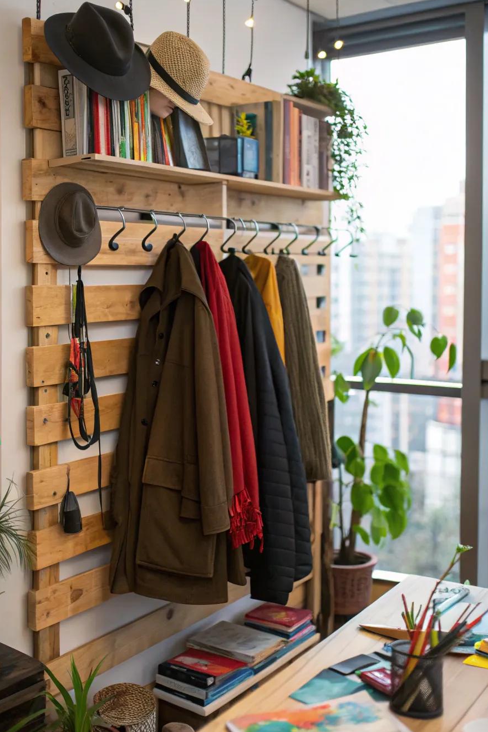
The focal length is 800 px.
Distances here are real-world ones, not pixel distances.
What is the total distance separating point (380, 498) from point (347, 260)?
3.96ft

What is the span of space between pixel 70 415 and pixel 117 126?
0.87 m

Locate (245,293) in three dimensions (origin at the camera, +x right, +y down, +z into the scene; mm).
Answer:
(7, -256, 2818)

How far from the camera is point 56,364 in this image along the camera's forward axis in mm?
2382

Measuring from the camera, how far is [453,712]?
1565 millimetres

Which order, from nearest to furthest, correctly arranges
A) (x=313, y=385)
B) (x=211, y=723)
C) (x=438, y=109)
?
(x=211, y=723), (x=313, y=385), (x=438, y=109)

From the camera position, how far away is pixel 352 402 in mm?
4099

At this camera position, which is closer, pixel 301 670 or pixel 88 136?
pixel 301 670

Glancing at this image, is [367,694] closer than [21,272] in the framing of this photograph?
Yes

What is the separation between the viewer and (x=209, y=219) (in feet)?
9.41

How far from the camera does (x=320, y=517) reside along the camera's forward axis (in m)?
3.74

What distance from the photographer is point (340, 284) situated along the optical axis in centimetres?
412

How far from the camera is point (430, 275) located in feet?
12.6

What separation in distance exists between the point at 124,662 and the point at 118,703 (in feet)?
0.86

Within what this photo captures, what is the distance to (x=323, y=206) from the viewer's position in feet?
12.4

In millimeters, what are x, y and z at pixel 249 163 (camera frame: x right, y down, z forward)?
(19, -744, 2931)

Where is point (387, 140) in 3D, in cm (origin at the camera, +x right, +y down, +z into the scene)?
(71, -112, 394)

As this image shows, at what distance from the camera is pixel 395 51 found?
3862 millimetres

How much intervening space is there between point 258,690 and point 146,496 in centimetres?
93

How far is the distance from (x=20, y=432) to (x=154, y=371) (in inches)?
18.3

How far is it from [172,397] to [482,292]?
174 centimetres

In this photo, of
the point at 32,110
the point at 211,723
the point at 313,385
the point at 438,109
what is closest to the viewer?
the point at 211,723

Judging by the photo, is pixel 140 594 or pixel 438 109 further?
pixel 438 109
